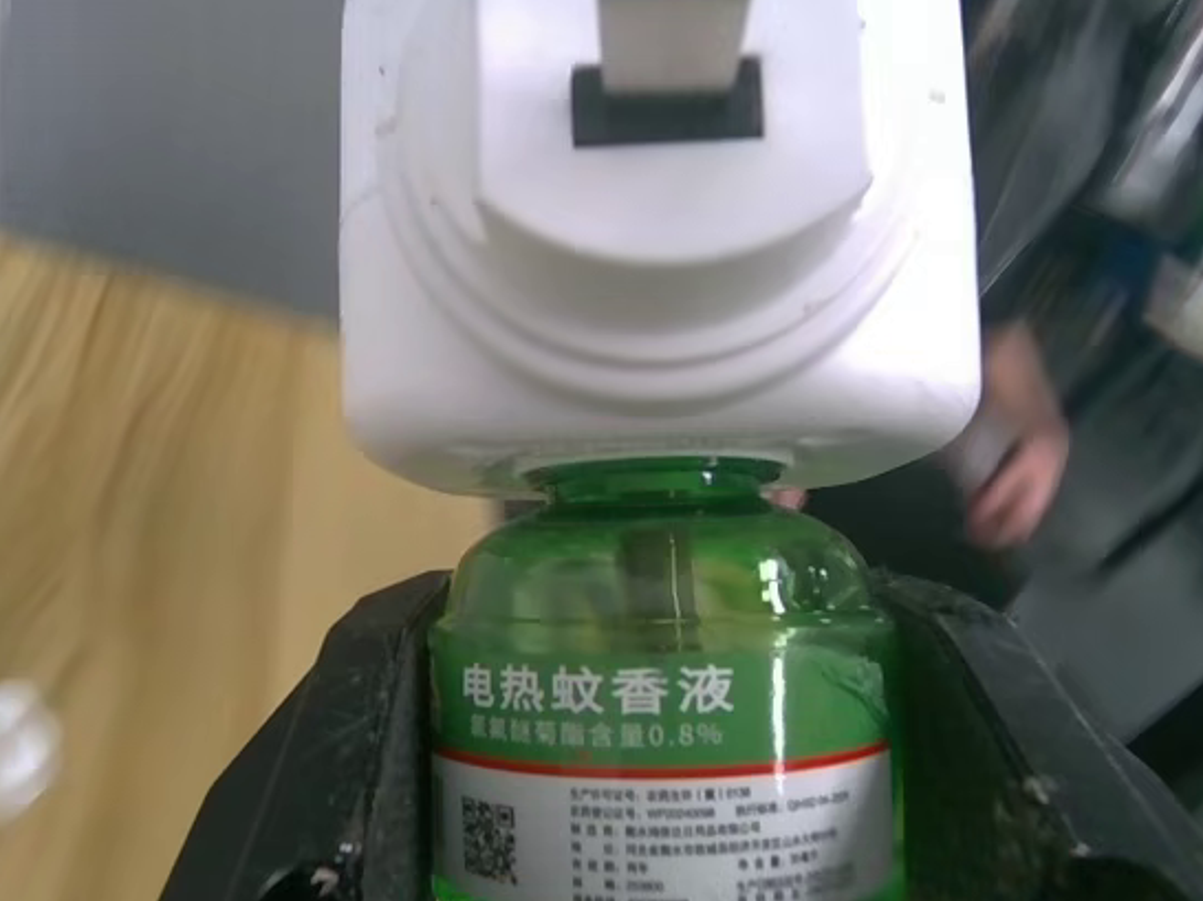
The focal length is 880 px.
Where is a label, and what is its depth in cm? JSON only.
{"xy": [679, 791], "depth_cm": 6.7}
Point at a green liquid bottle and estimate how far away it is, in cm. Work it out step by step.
Pixel: (666, 653)
Endpoints: (432, 717), (888, 710)
Apparent size = sqrt((888 - 432)^2 + (717 - 710)^2) = 456 px
Real size ≈ 3.9 cm
Depth = focal length * real size / apparent size = 880 * 3.9 / 456 = 7.5 cm
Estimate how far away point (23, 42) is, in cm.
54.4
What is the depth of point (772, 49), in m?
0.06
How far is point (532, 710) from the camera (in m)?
0.07
